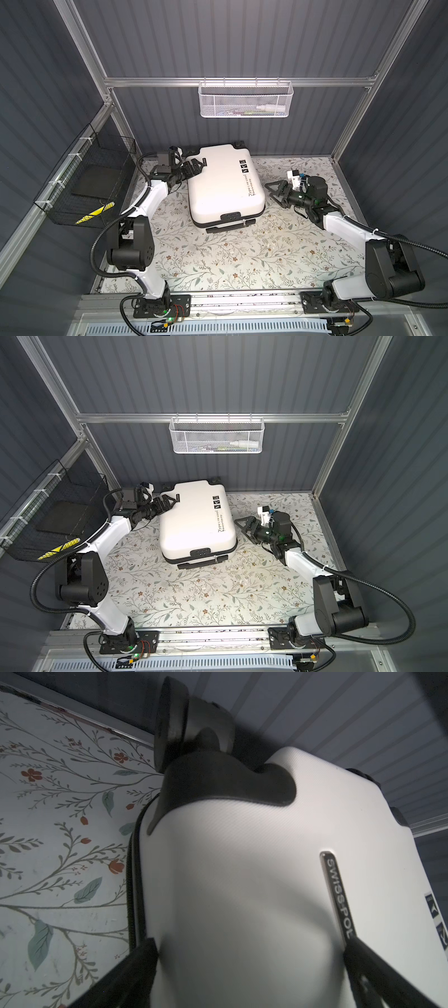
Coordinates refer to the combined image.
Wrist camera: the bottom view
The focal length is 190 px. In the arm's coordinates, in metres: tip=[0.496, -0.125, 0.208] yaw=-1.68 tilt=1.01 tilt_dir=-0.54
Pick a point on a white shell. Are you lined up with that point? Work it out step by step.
White shell: at (243, 876)
Going straight down, the gripper lands at: (164, 937)
Gap right in the picture ≈ -0.014 m, after correcting for the viewing angle (in raw pixels, the point is right of the landing spot)
Gap up in the picture ≈ 0.030 m
Picture right, in the arm's axes = (cos(yaw), sin(yaw)) = (cos(-1.68), sin(-1.68)) = (-0.109, -0.994)
Picture up, in the arm's axes = (-sin(yaw), cos(yaw)) = (0.994, -0.109)
Move = gap right · picture right + gap up · picture up = -0.014 · (-0.109, -0.994) + 0.030 · (0.994, -0.109) = (0.031, 0.011) m
New position = tip + move = (0.496, -0.125) + (0.031, 0.011) = (0.527, -0.114) m
Length of the move = √(0.031² + 0.011²) = 0.033 m
Lined up (within 0.02 m)? 0.033 ≥ 0.02, so no
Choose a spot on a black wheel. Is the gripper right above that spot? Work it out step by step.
Black wheel: at (170, 724)
Going straight down, the gripper lands at: (164, 937)
Gap right in the picture ≈ -0.056 m, after correcting for the viewing angle (in raw pixels, the point is right of the landing spot)
Gap up in the picture ≈ 0.105 m
Picture right, in the arm's axes = (cos(yaw), sin(yaw)) = (cos(-1.68), sin(-1.68)) = (-0.109, -0.994)
Picture up, in the arm's axes = (-sin(yaw), cos(yaw)) = (0.994, -0.109)
Move = gap right · picture right + gap up · picture up = -0.056 · (-0.109, -0.994) + 0.105 · (0.994, -0.109) = (0.110, 0.044) m
New position = tip + move = (0.496, -0.125) + (0.110, 0.044) = (0.606, -0.081) m
Length of the move = √(0.110² + 0.044²) = 0.118 m
Lined up (within 0.02 m)? 0.118 ≥ 0.02, so no
